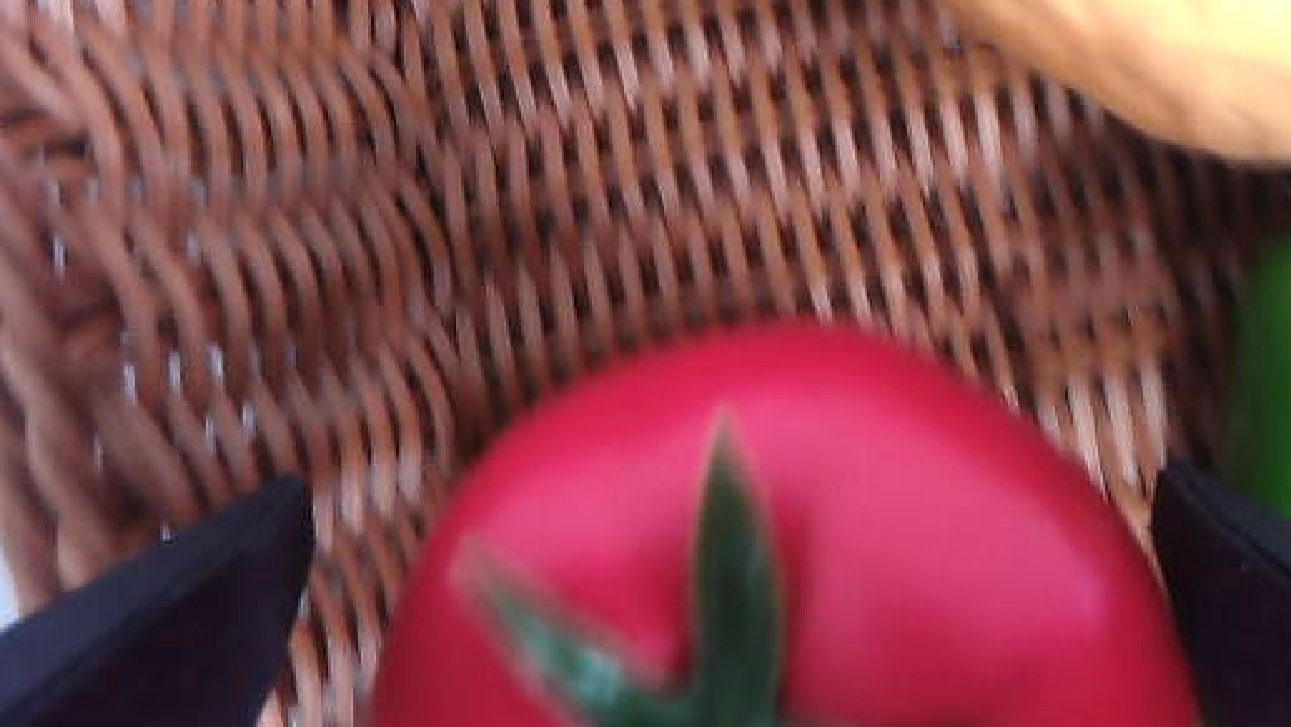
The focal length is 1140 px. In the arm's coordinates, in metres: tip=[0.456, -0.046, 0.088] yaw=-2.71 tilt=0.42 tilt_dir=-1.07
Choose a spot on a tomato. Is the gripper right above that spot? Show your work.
Tomato: at (973, 607)
Going straight down, the gripper lands at: (747, 500)
Gap right in the picture ≈ 0.019 m
Gap up in the picture ≈ -0.006 m
Picture right, in the arm's axes = (cos(yaw), sin(yaw)) = (cos(-2.71), sin(-2.71)) = (-0.908, -0.418)
Picture up, in the arm's axes = (-sin(yaw), cos(yaw)) = (0.418, -0.908)
Move = gap right * picture right + gap up * picture up = 0.019 * (-0.908, -0.418) + (-0.006) * (0.418, -0.908) = (-0.020, -0.002) m
New position = tip + move = (0.456, -0.046) + (-0.020, -0.002) = (0.436, -0.048) m
Distance to move = sqrt((-0.020)^2 + (-0.002)^2) = 0.02010 m
Lined up (within 0.02 m)? 0.02010 >= 0.02, so no
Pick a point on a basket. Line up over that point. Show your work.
Basket: at (414, 38)
Going straight down, the gripper lands at: (747, 500)
Gap right in the picture ≈ -0.051 m
Gap up in the picture ≈ 0.061 m
Picture right, in the arm's axes = (cos(yaw), sin(yaw)) = (cos(-2.71), sin(-2.71)) = (-0.908, -0.418)
Picture up, in the arm's axes = (-sin(yaw), cos(yaw)) = (0.418, -0.908)
Move = gap right * picture right + gap up * picture up = -0.051 * (-0.908, -0.418) + 0.061 * (0.418, -0.908) = (0.072, -0.034) m
New position = tip + move = (0.456, -0.046) + (0.072, -0.034) = (0.528, -0.080) m
Distance to move = sqrt(0.072^2 + (-0.034)^2) = 0.080 m
Already lined up (within 0.02 m)? 0.080 >= 0.02, so no
